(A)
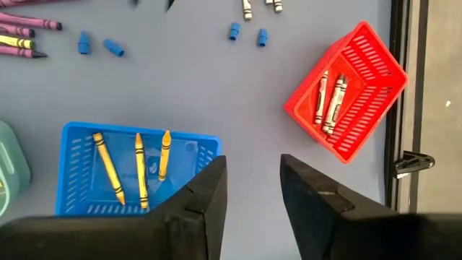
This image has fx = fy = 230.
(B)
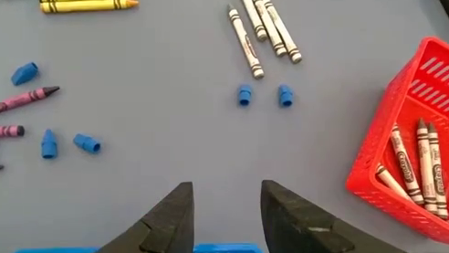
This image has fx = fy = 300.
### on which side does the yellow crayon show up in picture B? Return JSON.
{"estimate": "left"}

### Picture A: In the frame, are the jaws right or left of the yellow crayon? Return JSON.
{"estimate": "right"}

